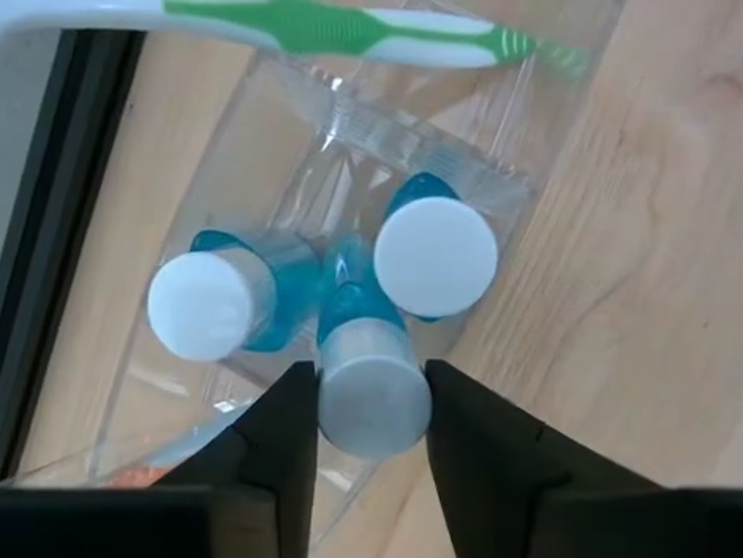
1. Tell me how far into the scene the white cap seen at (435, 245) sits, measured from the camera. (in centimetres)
8.6 centimetres
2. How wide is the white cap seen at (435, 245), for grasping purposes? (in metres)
0.020 metres
